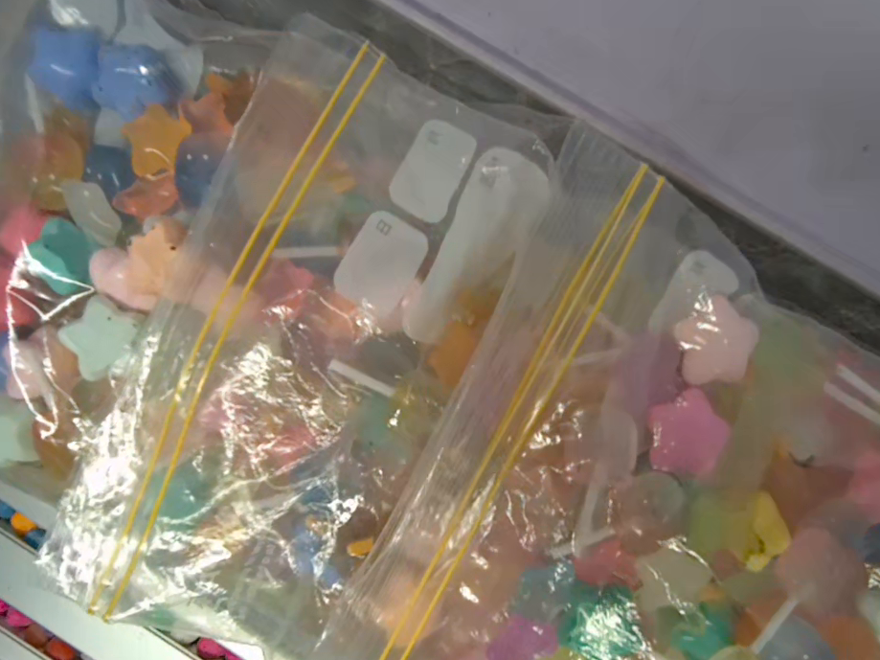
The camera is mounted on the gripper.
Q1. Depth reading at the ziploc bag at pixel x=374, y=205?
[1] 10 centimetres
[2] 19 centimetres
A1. 2

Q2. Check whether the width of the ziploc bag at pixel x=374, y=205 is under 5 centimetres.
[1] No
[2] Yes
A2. 1

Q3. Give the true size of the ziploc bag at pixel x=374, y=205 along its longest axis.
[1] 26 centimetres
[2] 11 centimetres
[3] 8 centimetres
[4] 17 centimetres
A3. 4

